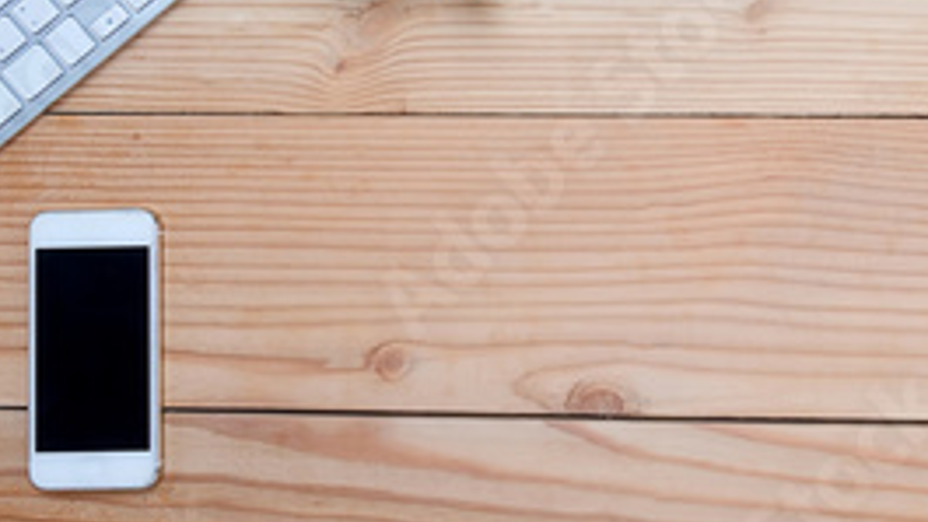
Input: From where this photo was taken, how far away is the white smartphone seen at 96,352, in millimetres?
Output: around 822 millimetres
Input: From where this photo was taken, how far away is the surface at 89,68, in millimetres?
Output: around 829 millimetres
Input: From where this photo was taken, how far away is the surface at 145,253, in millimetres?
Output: around 826 millimetres
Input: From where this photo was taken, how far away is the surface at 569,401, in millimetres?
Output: around 831 millimetres
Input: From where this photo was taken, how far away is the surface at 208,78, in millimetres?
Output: around 836 millimetres
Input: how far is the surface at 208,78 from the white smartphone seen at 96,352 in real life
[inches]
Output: around 5.1 inches
